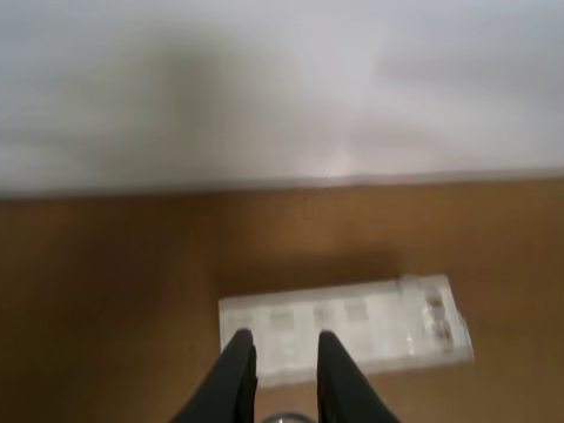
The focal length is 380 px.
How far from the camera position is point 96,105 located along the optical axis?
0.286 metres

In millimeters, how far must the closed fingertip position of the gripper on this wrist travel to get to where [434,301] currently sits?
220

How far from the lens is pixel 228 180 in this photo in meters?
0.405

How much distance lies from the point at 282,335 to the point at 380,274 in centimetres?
15.3

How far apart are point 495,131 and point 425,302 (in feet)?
0.637

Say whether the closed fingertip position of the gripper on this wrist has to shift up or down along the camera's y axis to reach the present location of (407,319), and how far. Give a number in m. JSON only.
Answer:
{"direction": "down", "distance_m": 0.043}

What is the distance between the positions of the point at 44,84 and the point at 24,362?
235mm

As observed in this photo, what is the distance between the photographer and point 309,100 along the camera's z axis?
0.303 meters

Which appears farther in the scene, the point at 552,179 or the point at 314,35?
the point at 552,179

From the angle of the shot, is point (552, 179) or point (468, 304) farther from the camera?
point (552, 179)

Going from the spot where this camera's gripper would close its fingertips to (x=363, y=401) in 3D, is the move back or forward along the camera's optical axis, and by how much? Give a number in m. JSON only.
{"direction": "back", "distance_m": 0.032}

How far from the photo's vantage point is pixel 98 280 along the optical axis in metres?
0.362

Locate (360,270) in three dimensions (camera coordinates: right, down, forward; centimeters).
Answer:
(7.9, 6.0, 38.2)

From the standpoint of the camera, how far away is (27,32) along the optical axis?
0.225 m

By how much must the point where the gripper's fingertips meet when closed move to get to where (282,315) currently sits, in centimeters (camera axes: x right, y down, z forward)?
(-0.1, 3.8, 17.5)

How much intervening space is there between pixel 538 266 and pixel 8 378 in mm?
516

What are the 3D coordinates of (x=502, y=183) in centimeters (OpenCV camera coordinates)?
(25.7, -3.2, 43.8)

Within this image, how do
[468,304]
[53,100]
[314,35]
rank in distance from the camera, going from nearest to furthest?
1. [314,35]
2. [53,100]
3. [468,304]

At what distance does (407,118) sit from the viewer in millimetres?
334

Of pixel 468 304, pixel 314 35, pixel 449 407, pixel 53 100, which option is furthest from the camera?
pixel 468 304

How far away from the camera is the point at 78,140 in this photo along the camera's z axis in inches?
12.64

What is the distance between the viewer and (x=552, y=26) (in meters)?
0.255

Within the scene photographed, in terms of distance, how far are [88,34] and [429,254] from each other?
35.1 cm

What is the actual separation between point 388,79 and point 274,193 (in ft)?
0.568

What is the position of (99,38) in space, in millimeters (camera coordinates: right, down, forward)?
(-112, -106, 233)

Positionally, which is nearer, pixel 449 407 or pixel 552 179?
pixel 449 407

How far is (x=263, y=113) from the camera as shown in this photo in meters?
0.312
